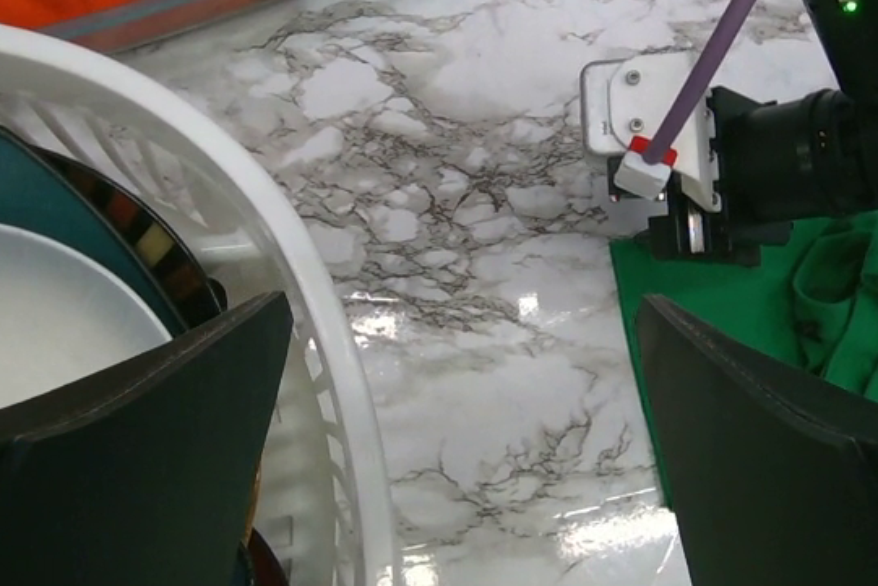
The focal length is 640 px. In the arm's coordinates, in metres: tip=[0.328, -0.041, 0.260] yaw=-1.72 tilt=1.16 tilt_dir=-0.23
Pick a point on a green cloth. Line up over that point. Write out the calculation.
Green cloth: at (877, 302)
Spot straight below the gripper: (400, 371)
Error right in the image: about 0.291 m
Error up in the image: about 0.041 m
Image right, in the arm's axes = (cos(yaw), sin(yaw)) = (cos(-1.72), sin(-1.72)) = (-0.149, -0.989)
Image up, in the arm's axes = (-sin(yaw), cos(yaw)) = (0.989, -0.149)
Move = error right * image right + error up * image up = 0.291 * (-0.149, -0.989) + 0.041 * (0.989, -0.149) = (-0.003, -0.294) m
New position = tip + move = (0.328, -0.041) + (-0.003, -0.294) = (0.325, -0.335) m
Length of the move = sqrt((-0.003)^2 + (-0.294)^2) = 0.294 m
Lined up before the move (within 0.02 m)? 0.294 >= 0.02, so no
